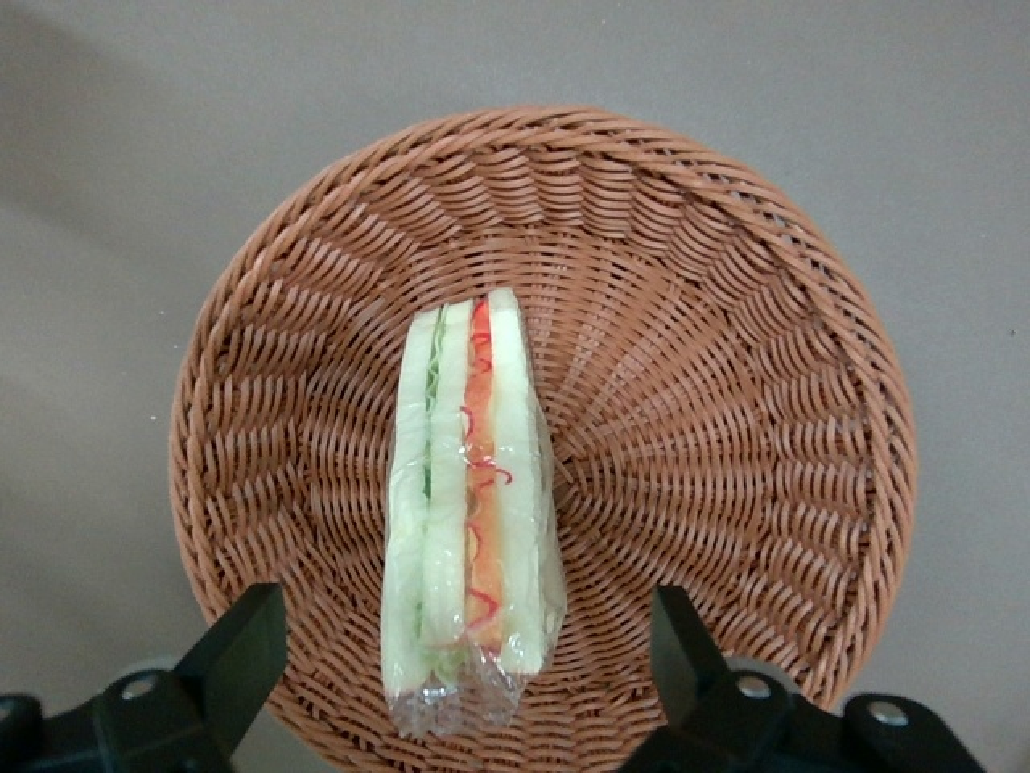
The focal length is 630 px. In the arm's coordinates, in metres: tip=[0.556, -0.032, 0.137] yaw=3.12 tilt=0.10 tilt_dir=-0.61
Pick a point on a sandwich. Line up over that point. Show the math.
Sandwich: pixel (469, 500)
Spot straight below the gripper: (485, 560)
Error right in the image ≈ -0.006 m
Error up in the image ≈ 0.015 m
Image right, in the arm's axes = (cos(yaw), sin(yaw)) = (cos(3.12), sin(3.12)) = (-1.000, 0.022)
Image up, in the arm's axes = (-sin(yaw), cos(yaw)) = (-0.022, -1.000)
Move = error right × image right + error up × image up = -0.006 × (-1.000, 0.022) + 0.015 × (-0.022, -1.000) = (0.006, -0.015) m
Target = tip + move = (0.556, -0.032) + (0.006, -0.015) = (0.562, -0.047) m
Length of the move = √(0.006² + (-0.015)²) = 0.016 m
Already lined up (within 0.02 m)? 0.016 < 0.02, so yes
